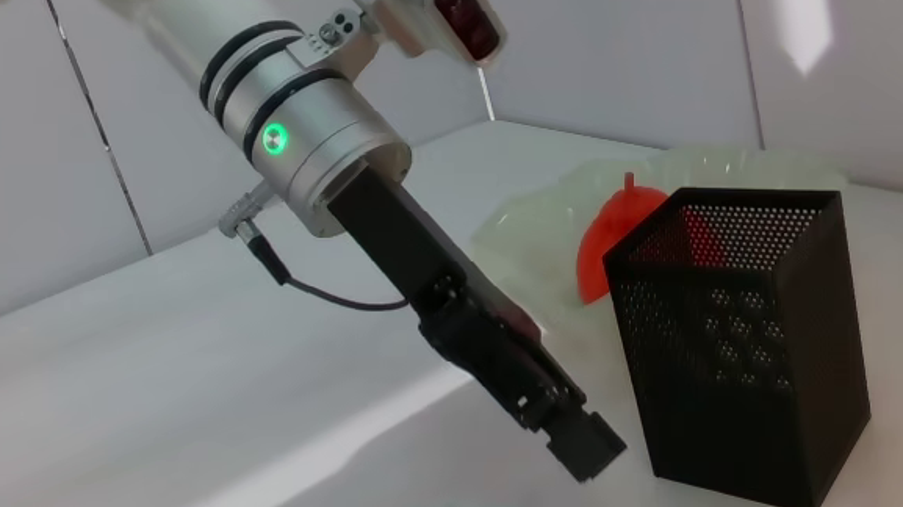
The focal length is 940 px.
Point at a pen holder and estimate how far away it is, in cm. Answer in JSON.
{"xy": [733, 280], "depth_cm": 35.4}
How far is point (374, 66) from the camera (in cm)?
102.4
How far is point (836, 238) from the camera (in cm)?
38.4
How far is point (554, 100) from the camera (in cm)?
96.4
